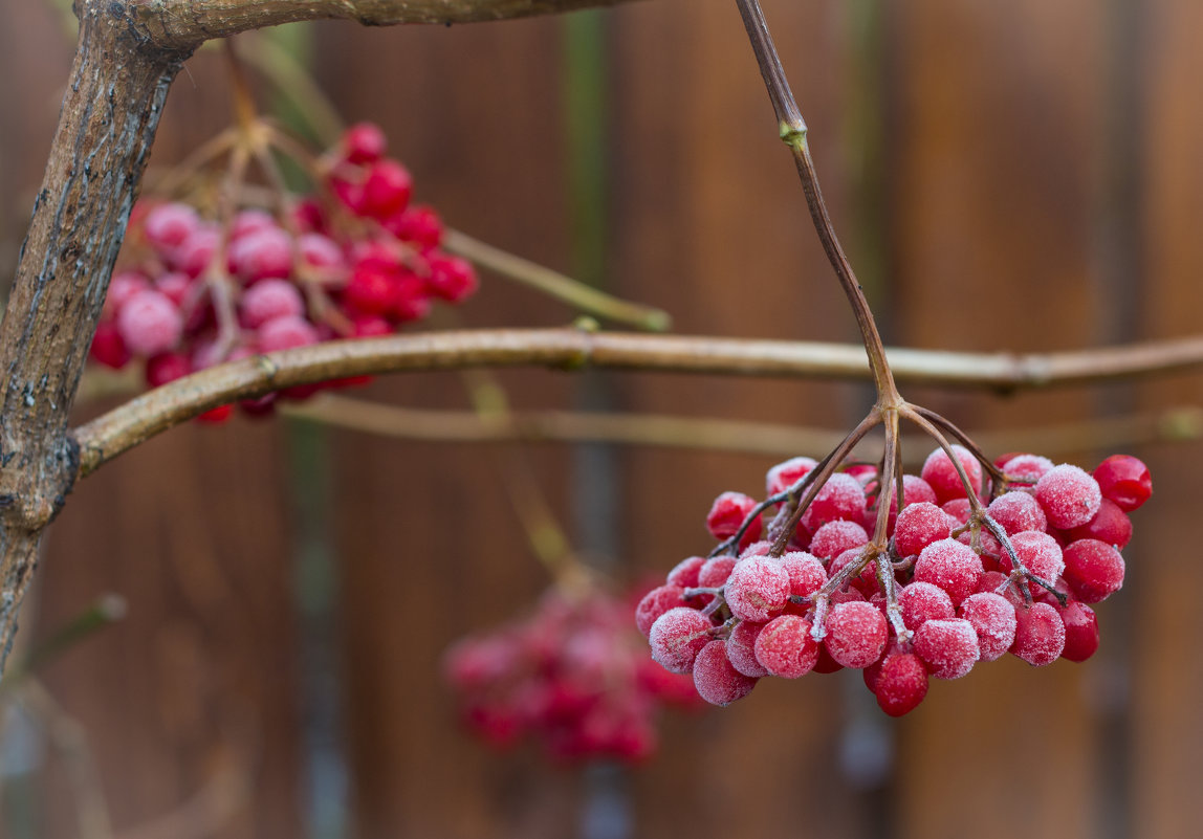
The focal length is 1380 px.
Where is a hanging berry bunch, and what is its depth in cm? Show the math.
Pixel: (276, 260)
Endpoints: (103, 317), (438, 217)
Span in the image = √((438 − 103)² + (317 − 217)²) = 350 px
Real span ≈ 7.2 cm
Depth = focal length × real span / span in the image = 1380 × 7.2 / 350 = 28.4 cm
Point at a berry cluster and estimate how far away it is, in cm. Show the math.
Pixel: (917, 583)
Endpoints: (639, 623), (1130, 532)
Span in the image = √((1130 − 639)² + (623 − 532)²) = 499 px
Real span ≈ 7.4 cm
Depth = focal length × real span / span in the image = 1380 × 7.4 / 499 = 20.5 cm
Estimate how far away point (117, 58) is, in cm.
20.1
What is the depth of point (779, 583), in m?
0.198
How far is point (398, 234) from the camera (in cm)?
29.2
